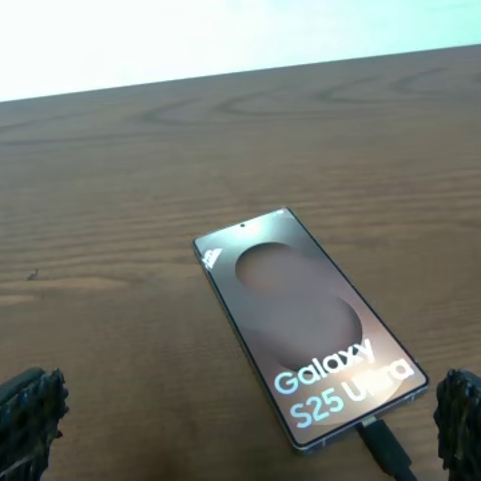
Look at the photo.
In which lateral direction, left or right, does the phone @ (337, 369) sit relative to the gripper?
Right.
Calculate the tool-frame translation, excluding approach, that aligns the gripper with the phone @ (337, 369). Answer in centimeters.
4.6 centimeters right; 8.9 centimeters down.
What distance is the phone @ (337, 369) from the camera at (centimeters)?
22.8 centimeters.
